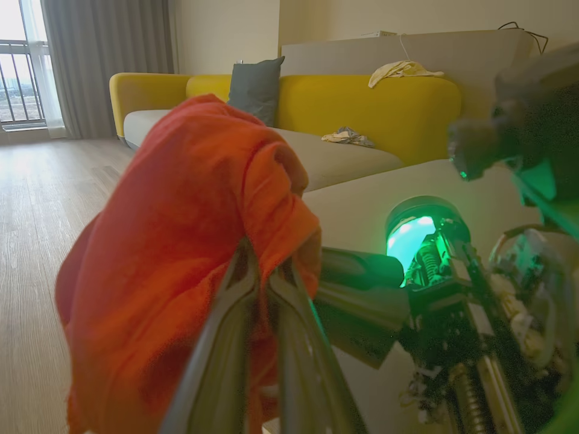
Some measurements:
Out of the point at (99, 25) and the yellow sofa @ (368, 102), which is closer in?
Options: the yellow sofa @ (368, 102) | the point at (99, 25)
the yellow sofa @ (368, 102)
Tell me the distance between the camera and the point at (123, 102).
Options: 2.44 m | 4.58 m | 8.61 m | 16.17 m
2.44 m
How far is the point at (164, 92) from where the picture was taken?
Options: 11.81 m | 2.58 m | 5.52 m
2.58 m
